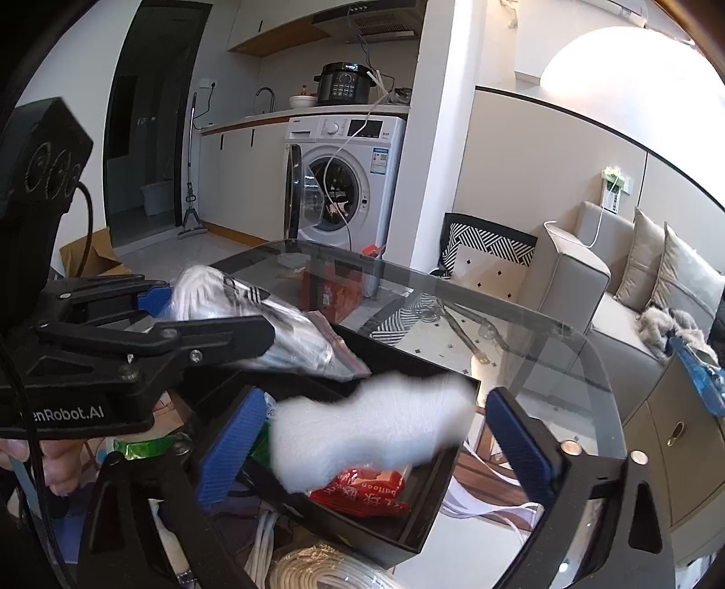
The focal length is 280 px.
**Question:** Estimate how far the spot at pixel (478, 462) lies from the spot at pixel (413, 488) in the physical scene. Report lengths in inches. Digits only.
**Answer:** 3

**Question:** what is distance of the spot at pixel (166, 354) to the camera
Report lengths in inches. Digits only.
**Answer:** 3

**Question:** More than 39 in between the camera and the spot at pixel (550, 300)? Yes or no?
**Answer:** No

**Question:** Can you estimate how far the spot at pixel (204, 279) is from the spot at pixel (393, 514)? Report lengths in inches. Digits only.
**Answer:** 7

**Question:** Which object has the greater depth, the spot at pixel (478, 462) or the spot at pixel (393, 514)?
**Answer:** spot at pixel (478, 462)

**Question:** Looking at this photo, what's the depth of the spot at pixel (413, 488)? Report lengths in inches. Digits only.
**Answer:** 6

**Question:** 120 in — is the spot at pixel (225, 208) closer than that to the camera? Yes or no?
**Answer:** Yes

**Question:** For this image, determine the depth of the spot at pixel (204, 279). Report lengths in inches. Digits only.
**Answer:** 5

